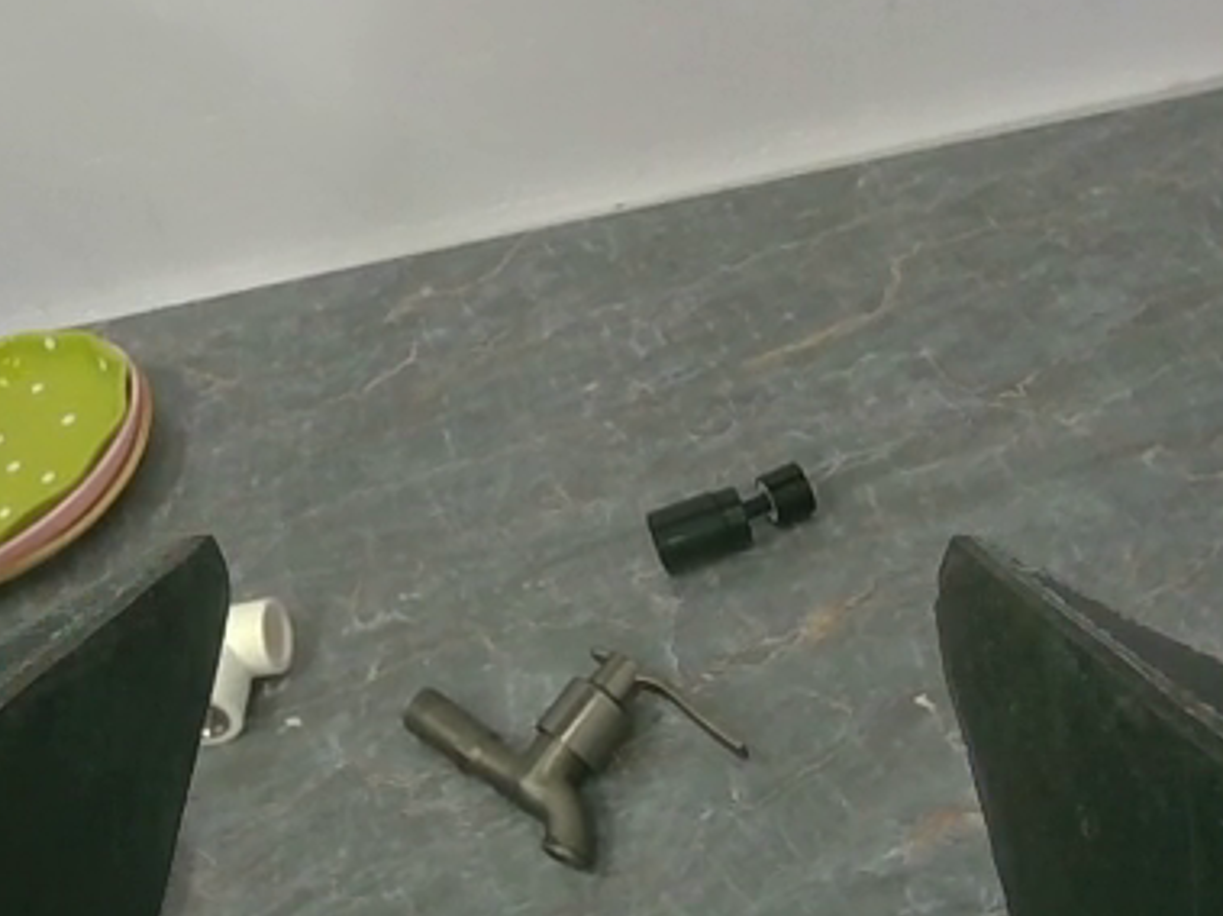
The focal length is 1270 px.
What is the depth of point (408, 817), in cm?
49.4
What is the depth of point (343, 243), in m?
0.834
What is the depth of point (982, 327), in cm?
61.2
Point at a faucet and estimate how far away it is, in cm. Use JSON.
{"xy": [582, 727], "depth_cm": 47.2}
